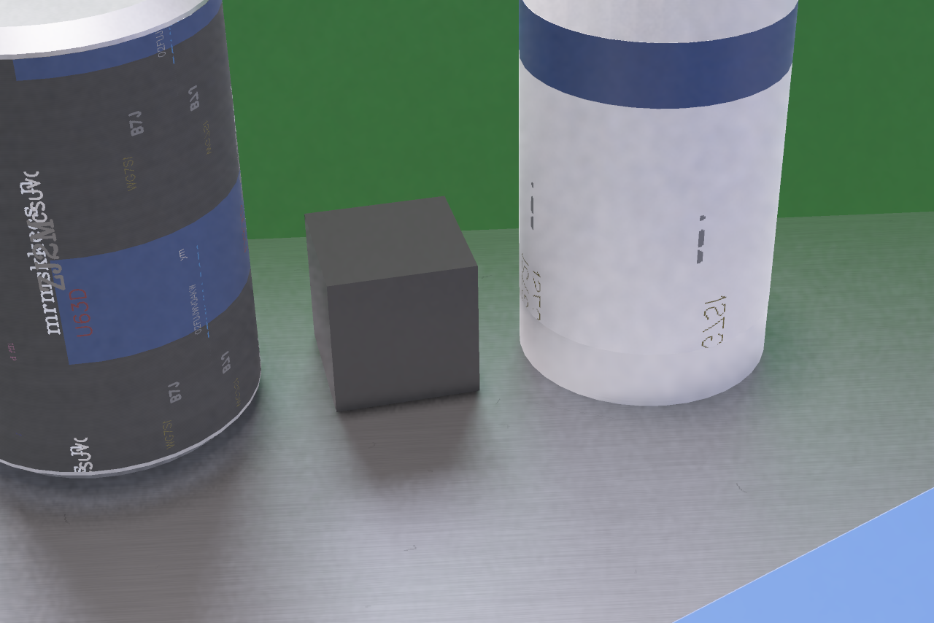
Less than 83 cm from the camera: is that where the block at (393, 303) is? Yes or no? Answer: Yes.
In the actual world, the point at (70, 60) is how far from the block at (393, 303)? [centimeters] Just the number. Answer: 9.9
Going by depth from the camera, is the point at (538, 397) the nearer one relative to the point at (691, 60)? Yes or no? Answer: No.
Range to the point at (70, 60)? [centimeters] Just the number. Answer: 30.6
